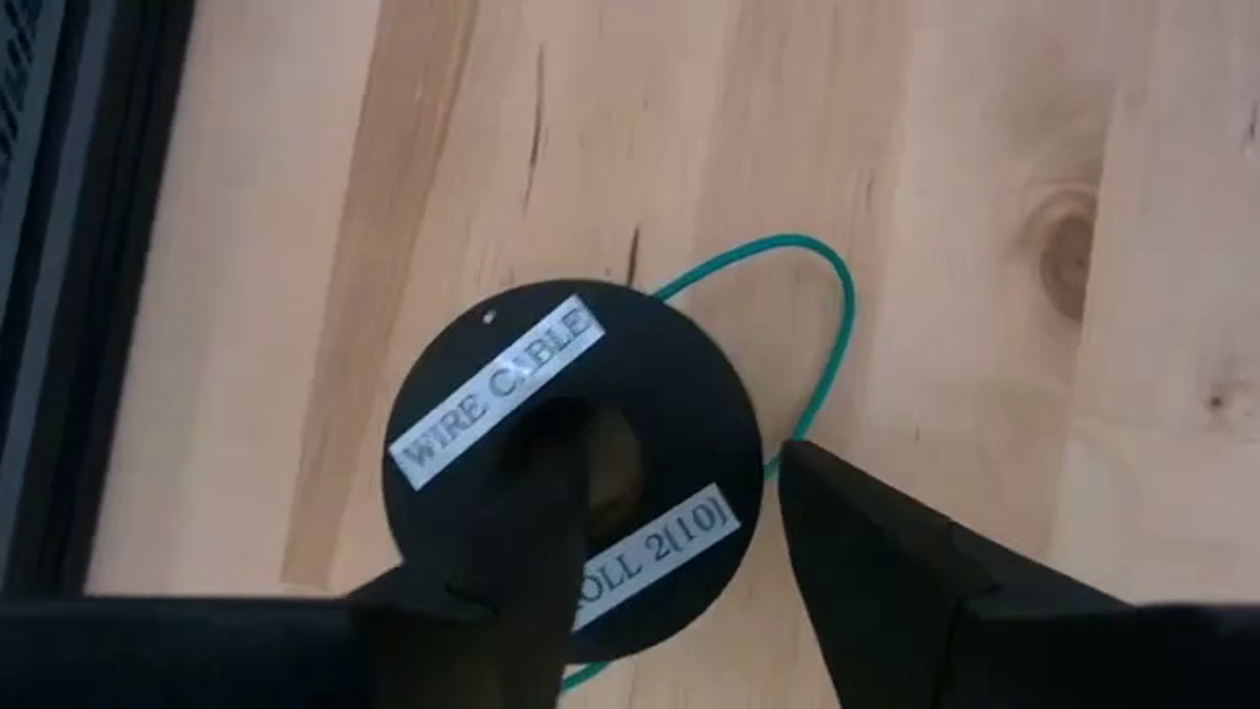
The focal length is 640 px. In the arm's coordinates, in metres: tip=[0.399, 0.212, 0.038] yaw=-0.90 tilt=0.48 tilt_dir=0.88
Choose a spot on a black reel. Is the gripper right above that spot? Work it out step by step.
Black reel: pixel (680, 385)
Where the gripper would land: (694, 471)
Gap right in the picture ≈ -0.002 m
Gap up in the picture ≈ 0.015 m
Picture right, in the arm's axes = (cos(yaw), sin(yaw)) = (cos(-0.90), sin(-0.90)) = (0.622, -0.783)
Picture up, in the arm's axes = (-sin(yaw), cos(yaw)) = (0.783, 0.622)
Move = gap right × picture right + gap up × picture up = -0.002 × (0.622, -0.783) + 0.015 × (0.783, 0.622) = (0.011, 0.011) m
New position = tip + move = (0.399, 0.212) + (0.011, 0.011) = (0.410, 0.223) m
Distance to move = √(0.011² + 0.011²) = 0.016 m
Lined up (within 0.02 m)? 0.016 < 0.02, so yes
